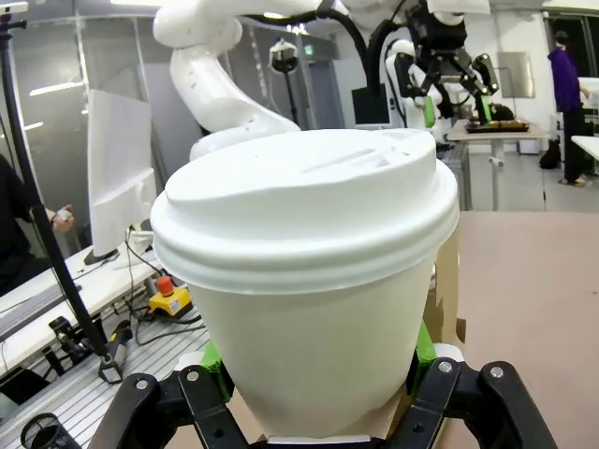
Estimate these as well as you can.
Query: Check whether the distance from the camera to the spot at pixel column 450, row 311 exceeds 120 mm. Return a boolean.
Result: True
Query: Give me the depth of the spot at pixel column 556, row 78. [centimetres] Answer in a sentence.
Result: Looking through the camera, the spot at pixel column 556, row 78 is about 277.7 cm away.
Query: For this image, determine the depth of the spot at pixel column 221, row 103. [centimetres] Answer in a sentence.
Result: From the lens, the spot at pixel column 221, row 103 is about 62.5 cm away.
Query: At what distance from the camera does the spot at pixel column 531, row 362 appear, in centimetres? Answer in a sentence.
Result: From where the picture was taken, the spot at pixel column 531, row 362 is about 27.3 cm away.
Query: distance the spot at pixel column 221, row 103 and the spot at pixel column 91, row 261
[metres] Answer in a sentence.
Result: In the real scene, the spot at pixel column 221, row 103 and the spot at pixel column 91, row 261 are separated by 0.745 m, point to point.
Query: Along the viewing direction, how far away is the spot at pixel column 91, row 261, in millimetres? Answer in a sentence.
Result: In camera coordinates, the spot at pixel column 91, row 261 has a depth of 991 mm.
